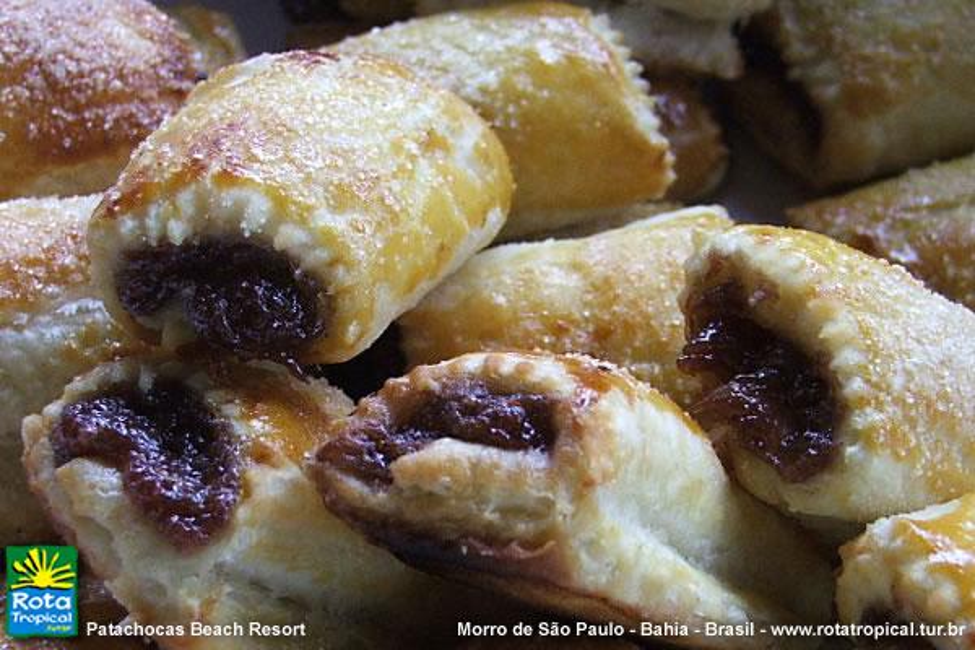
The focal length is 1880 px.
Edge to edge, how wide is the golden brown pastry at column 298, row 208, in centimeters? Roughly 4.5 cm.
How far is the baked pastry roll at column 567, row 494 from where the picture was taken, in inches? Roughly 9.2 in.
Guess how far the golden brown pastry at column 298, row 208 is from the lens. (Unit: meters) Roughly 0.262 m.
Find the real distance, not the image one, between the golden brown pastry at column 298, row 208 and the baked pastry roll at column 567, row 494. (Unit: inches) Roughly 2.3 in.
